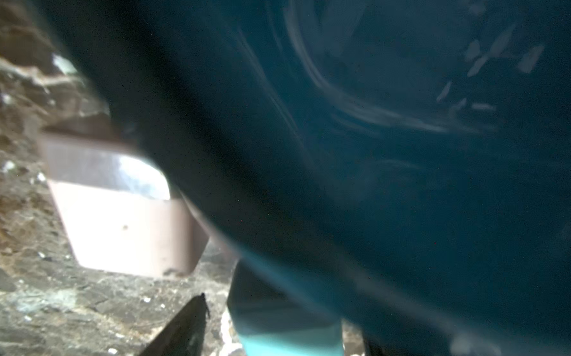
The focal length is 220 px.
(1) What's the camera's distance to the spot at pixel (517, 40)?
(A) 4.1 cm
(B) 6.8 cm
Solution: B
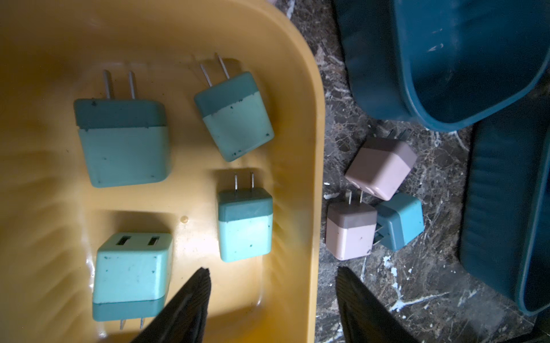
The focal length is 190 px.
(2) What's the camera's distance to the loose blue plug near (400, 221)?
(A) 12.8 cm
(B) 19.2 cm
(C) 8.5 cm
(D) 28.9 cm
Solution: B
